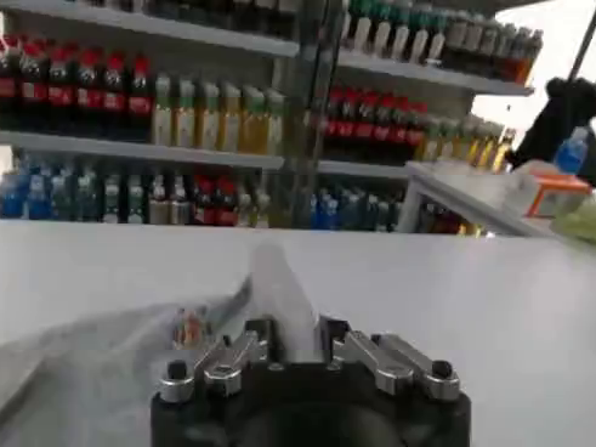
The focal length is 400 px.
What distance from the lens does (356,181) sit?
67.50 inches

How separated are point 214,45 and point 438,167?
3.030 feet

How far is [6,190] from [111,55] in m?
0.519

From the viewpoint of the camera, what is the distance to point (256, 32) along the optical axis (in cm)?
125.2

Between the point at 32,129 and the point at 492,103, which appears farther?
the point at 492,103

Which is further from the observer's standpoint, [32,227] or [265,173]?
[265,173]

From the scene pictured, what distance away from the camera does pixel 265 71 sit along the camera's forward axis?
1609 mm

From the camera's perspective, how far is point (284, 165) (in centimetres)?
136.7

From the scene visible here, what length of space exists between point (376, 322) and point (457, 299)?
146 millimetres

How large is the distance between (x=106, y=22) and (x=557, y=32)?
2225 millimetres

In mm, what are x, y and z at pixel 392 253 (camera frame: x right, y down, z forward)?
(143, 45, 618)

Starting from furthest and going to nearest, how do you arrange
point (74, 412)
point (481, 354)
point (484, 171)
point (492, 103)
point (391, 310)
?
1. point (492, 103)
2. point (484, 171)
3. point (391, 310)
4. point (481, 354)
5. point (74, 412)

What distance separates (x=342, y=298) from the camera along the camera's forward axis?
470mm

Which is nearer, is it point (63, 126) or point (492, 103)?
point (63, 126)

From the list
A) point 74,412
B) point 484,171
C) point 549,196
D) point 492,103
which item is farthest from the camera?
point 492,103

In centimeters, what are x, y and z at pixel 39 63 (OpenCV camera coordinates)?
(-72.0, -44.4, 106.8)

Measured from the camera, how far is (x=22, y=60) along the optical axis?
3.466 feet

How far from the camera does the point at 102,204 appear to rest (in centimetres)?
126.4

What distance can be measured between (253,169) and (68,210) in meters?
0.672

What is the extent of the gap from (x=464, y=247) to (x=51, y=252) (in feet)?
2.042

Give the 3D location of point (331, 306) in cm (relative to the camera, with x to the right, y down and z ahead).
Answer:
(3.7, 9.3, 44.9)

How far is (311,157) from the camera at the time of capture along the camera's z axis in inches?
49.96

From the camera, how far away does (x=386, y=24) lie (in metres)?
1.354
